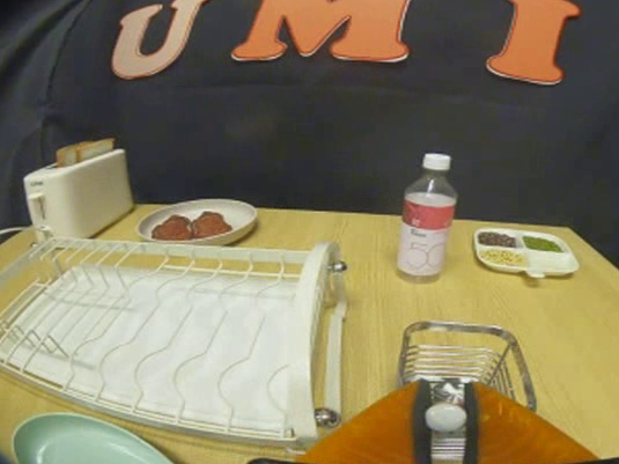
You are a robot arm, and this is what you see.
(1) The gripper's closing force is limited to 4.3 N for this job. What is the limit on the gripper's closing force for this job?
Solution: The gripper's closing force is limited to 4.3 N.
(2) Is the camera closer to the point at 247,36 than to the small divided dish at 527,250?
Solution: nope
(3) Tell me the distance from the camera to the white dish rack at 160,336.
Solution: 36.2 centimetres
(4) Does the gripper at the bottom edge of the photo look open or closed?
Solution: The gripper looks closed, though its tips are not fully clear in this view.
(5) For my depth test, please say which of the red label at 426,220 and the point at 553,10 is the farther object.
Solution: the point at 553,10
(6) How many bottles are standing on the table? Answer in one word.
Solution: One
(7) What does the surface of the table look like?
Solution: The table has a light wood-grain surface.
